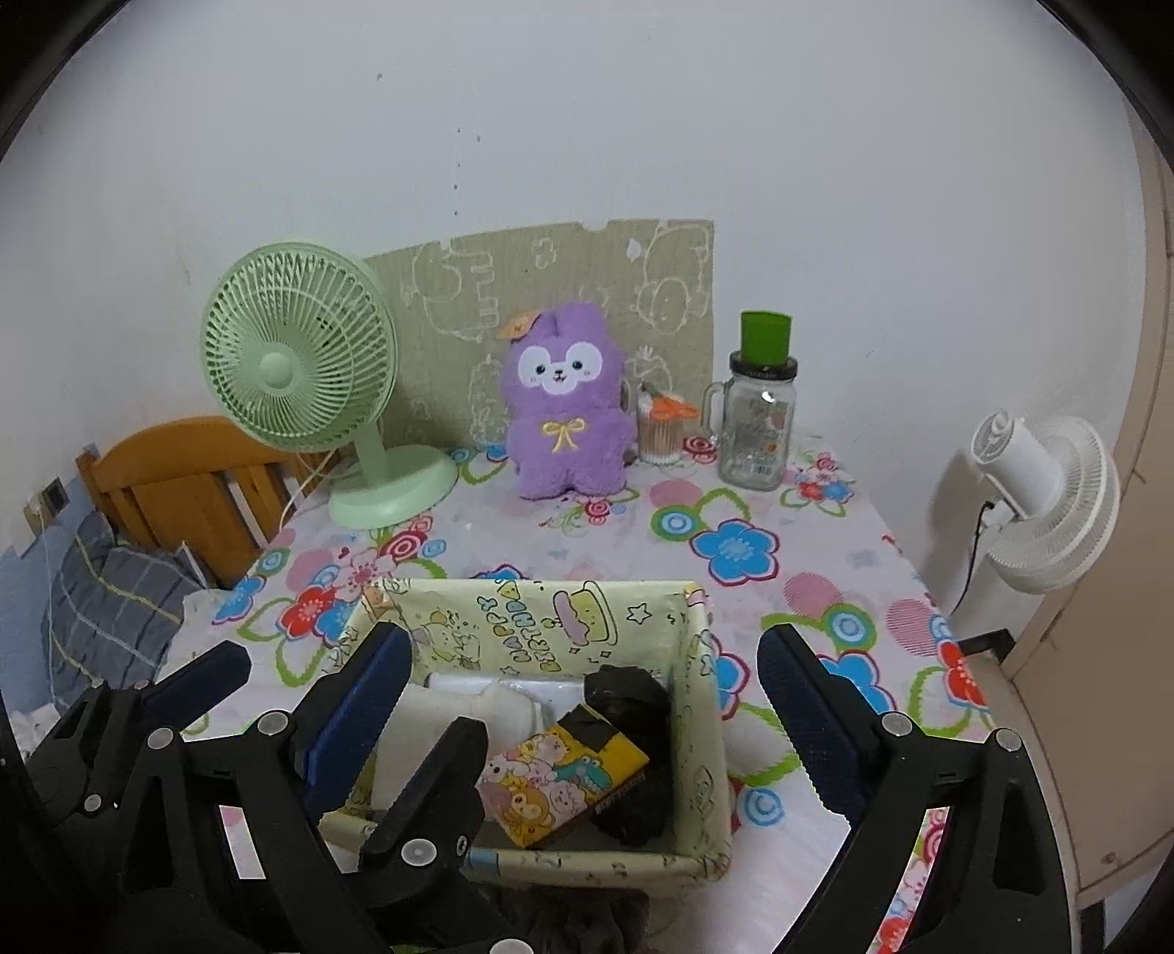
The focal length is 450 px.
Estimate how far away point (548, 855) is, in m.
0.126
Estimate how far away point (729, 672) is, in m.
0.289
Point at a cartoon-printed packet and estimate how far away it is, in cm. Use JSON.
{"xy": [566, 778], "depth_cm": 17.9}
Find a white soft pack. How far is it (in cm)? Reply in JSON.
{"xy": [507, 701], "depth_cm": 22.1}
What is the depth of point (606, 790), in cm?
17.4
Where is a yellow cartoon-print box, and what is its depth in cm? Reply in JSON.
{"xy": [706, 698], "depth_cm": 17.8}
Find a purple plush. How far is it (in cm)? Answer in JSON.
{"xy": [566, 412], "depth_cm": 45.5}
